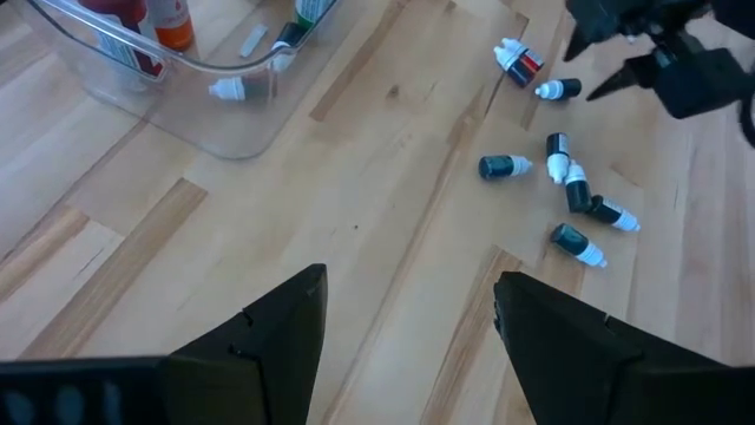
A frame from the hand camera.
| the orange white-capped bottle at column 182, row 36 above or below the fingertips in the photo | above |
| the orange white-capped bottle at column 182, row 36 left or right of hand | left |
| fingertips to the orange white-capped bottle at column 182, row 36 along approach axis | 22 centimetres |
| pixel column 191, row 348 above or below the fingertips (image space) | below |
